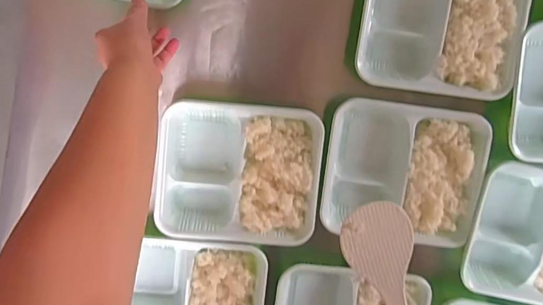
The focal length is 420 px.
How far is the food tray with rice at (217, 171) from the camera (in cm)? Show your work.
Opposite edges: (155, 173), (320, 173)
Actual size ≈ 22.8 cm
Size in pixels = 320 - 155 = 165 px
Distance = focal length × actual size / size in pixels = 420 × 22.8 / 165 = 58.0 cm
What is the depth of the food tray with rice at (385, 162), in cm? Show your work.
Opposite edges: (326, 161), (483, 183)
Actual size ≈ 22.3 cm
Size in pixels = √((483 - 326)² + (183 - 161)²) = 159 px
Distance = focal length × actual size / size in pixels = 420 × 22.3 / 159 = 58.9 cm
